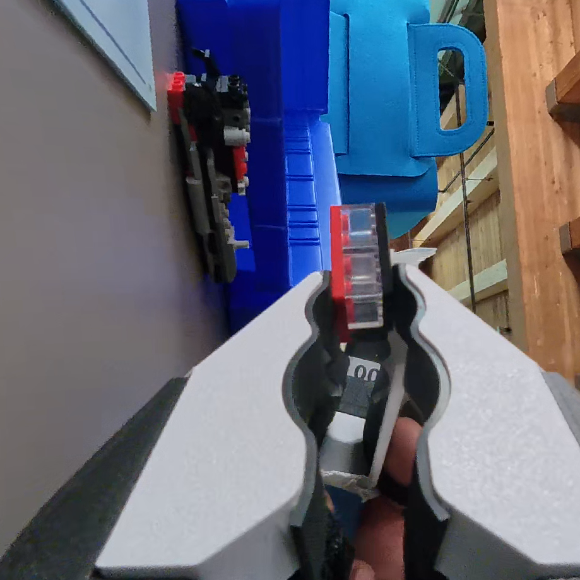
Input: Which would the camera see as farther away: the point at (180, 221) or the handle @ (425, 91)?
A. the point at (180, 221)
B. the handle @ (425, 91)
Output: B
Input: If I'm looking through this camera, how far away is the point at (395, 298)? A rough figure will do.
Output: 5 inches
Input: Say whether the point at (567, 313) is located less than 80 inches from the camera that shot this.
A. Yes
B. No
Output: B
